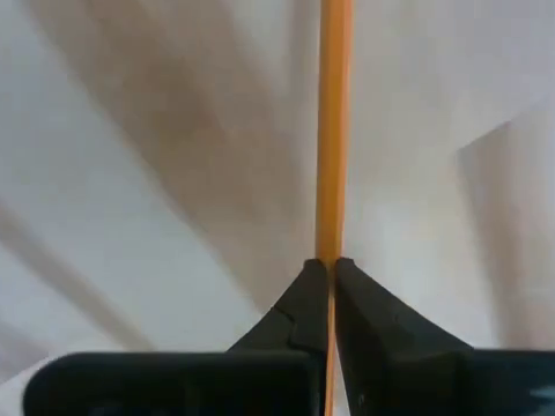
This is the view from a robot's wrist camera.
far object the surface at (394, 32) vs the surface at (371, 333) ... surface at (394, 32)
measured distance the surface at (242, 44) to the surface at (334, 97) (centimetres) ... 2.8
the surface at (216, 281) z distance from camera (centimetres) ... 12.9
the surface at (71, 194) z distance from camera (centimetres) ... 10.4
the surface at (313, 232) depth from viewpoint (centimetres) ... 13.1
the surface at (334, 97) depth (from camera) (centimetres) ... 9.4
depth to the surface at (242, 44) (centimetres) ... 9.8
real distance the surface at (216, 281) to the surface at (371, 333) (centimetres) ... 7.5
